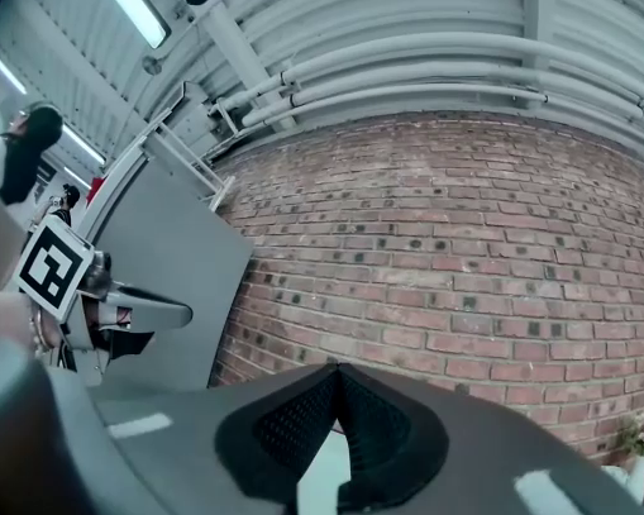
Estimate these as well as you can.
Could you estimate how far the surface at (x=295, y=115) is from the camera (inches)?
62 inches
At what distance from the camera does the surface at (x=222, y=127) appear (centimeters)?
152 centimeters
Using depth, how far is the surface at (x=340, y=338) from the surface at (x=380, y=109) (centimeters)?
143 centimeters
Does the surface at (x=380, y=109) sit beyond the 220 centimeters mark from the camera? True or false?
false
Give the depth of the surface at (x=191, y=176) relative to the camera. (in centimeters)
106 centimeters
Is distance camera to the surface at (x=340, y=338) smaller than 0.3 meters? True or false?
false
